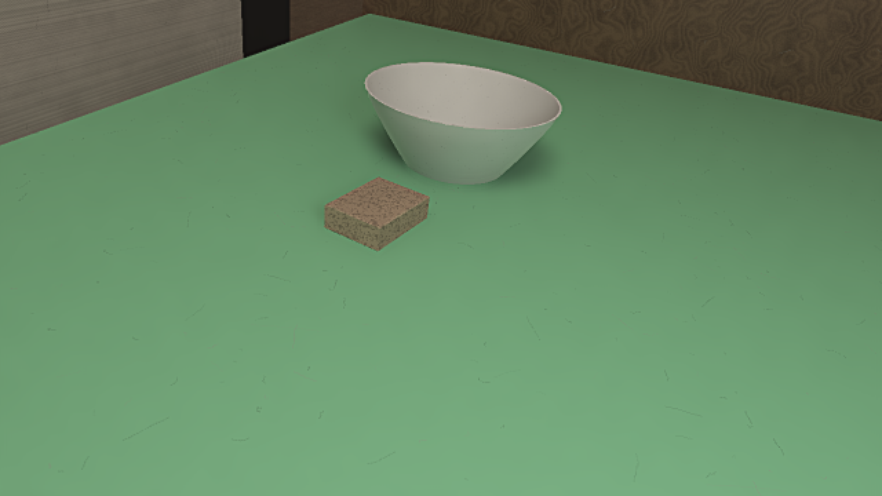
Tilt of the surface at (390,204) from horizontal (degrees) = 0°
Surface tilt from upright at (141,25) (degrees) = 0°
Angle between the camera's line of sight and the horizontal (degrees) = 31°
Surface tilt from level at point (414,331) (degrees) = 0°
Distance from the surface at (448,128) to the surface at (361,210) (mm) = 85mm
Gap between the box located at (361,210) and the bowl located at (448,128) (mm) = 38mm
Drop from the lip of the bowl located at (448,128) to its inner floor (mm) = 55mm
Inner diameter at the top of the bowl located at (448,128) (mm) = 149mm
